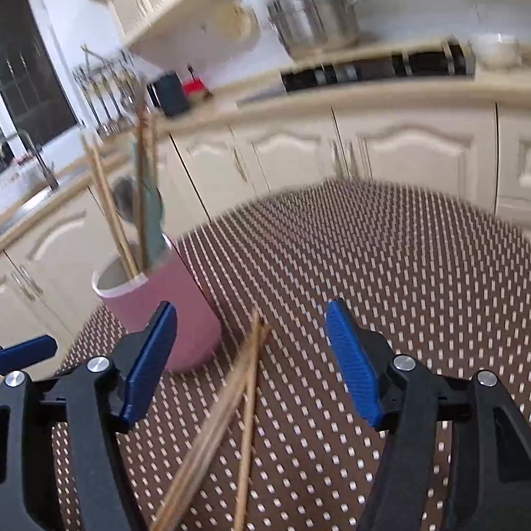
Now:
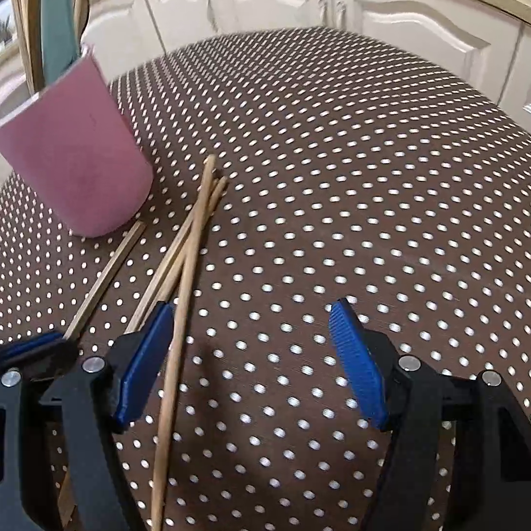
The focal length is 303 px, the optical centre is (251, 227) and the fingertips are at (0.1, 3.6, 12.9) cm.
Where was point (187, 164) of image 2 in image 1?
[243, 312]
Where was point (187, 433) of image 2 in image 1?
[258, 524]
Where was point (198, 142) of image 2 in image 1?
[249, 295]
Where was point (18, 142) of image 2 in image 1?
[129, 310]
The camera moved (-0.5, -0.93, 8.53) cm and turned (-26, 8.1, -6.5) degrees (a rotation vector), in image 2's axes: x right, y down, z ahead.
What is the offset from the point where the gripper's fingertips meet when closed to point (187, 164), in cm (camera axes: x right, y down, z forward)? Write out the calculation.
Match in image 1: (243, 312)
Lens distortion: too large to triangulate
Estimated depth ≈ 21.8 cm
Right of the camera ≈ -4.8 cm
Down from the camera ≈ -4.7 cm
From the fingertips = (right, down, depth) − fingertips = (-4.8, -4.7, 21.8) − (0.1, 3.6, 12.9) = (-4.9, -8.3, 8.9) cm
Between the fingers? no
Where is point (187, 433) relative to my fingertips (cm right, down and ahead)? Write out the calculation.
Match in image 1: (258, 524)
Lens distortion: too large to triangulate
Estimated depth ≈ 12.1 cm
Right of the camera ≈ -3.1 cm
Down from the camera ≈ 10.1 cm
From the fingertips = (right, down, depth) − fingertips = (-3.1, 10.1, 12.1) − (0.1, 3.6, 12.9) = (-3.2, 6.5, -0.8) cm
Between the fingers? no
